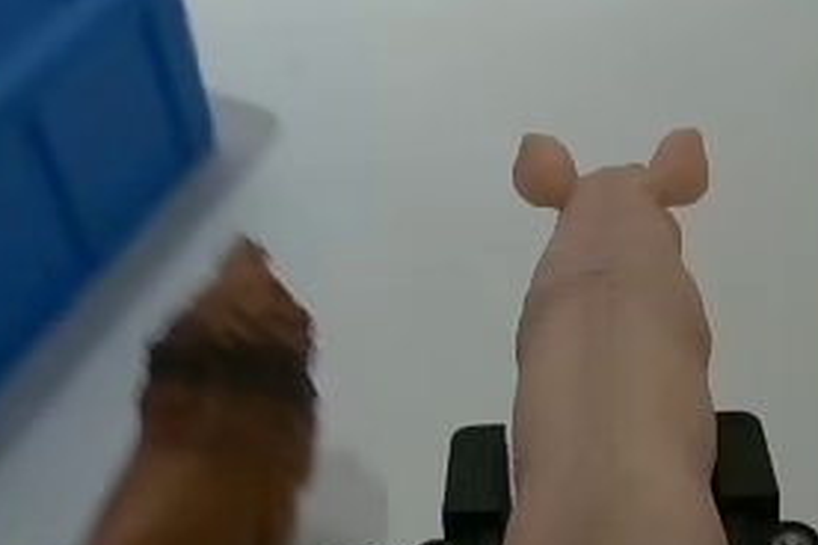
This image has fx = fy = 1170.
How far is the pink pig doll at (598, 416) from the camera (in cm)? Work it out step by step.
True size ≈ 2.6 cm
Edge pixels: (510, 420), (711, 412)
Size in pixels = √((711 - 510)² + (420 - 412)²) = 201 px
Distance = focal length × true size / size in pixels = 1170 × 2.6 / 201 = 15.1 cm
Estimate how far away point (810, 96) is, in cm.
36.9
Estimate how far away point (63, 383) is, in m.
0.285
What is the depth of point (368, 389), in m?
0.284
